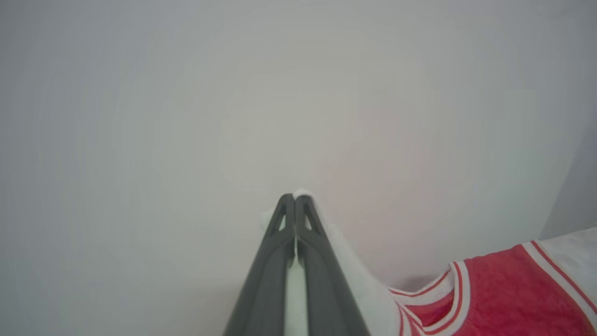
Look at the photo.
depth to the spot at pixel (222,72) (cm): 22.5
